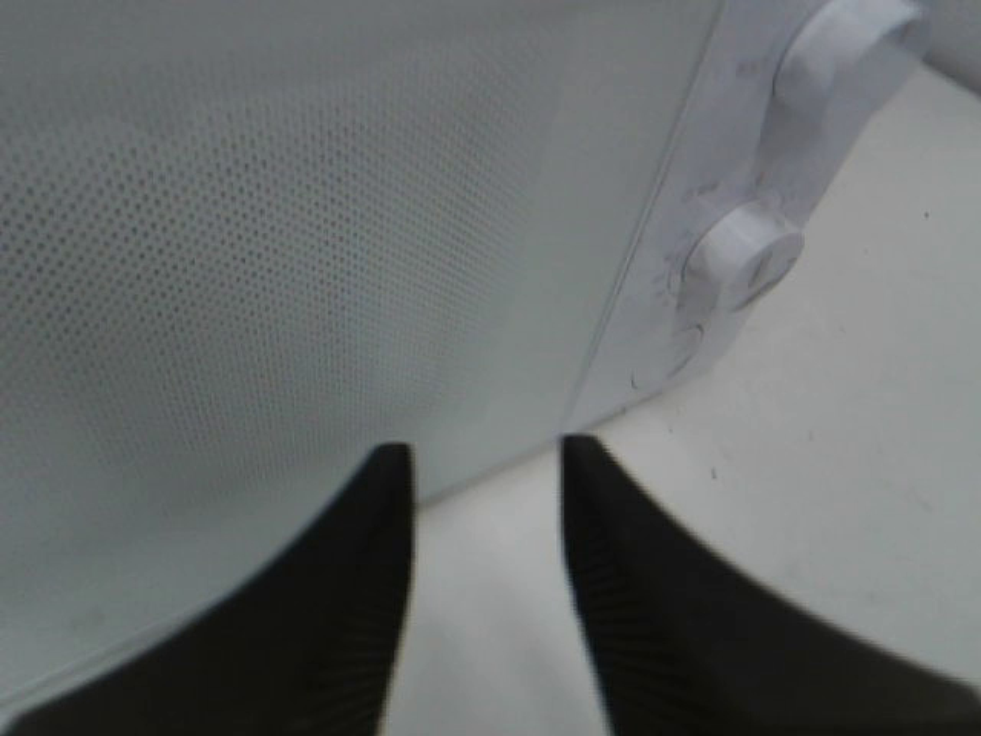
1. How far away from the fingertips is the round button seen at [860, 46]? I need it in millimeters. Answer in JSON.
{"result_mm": 153}
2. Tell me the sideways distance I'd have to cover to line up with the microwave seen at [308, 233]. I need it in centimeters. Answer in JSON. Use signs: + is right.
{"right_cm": -4}
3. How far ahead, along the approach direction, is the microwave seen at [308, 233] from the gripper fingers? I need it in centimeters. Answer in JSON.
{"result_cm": 6}
